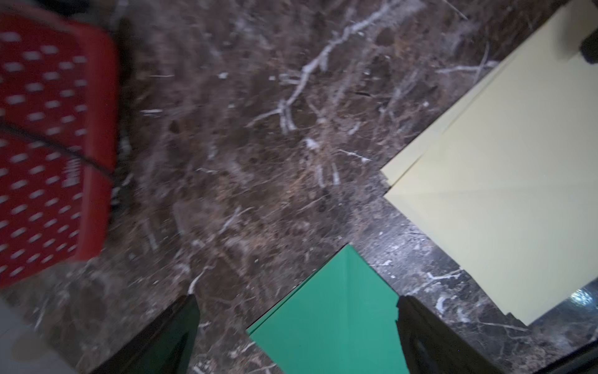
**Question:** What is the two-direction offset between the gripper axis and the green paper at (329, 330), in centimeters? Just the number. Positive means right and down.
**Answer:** 4.2, 18.4

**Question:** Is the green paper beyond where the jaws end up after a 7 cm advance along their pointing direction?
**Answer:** Yes.

